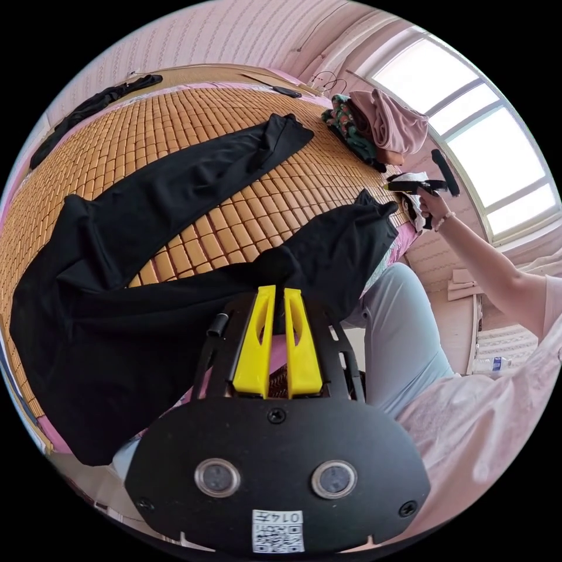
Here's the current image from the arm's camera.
Q1. Which has the larger distance to the camera, the spot at pixel (x=144, y=271) or the spot at pixel (x=259, y=146)? Answer in a sentence.
A1. The spot at pixel (x=259, y=146), it's more distant.

Q2. How far is it from the spot at pixel (x=144, y=271) over to the spot at pixel (x=410, y=303)? No need to be exact. Tell me briefly.
A2. ~0.59m

Q3. From the camera's point of view, is the spot at pixel (x=351, y=287) more than 0.8m away? Yes or no?
A3. no

Q4. Compare the depth of the spot at pixel (x=187, y=276) and the spot at pixel (x=410, y=303); which is closer to the camera? Answer in a sentence.
A4. The spot at pixel (x=187, y=276) is closer to the camera.

Q5. Depth-wise, the spot at pixel (x=385, y=325) or the spot at pixel (x=154, y=201): which comes first? Tell me briefly.
A5. Closer: the spot at pixel (x=154, y=201)

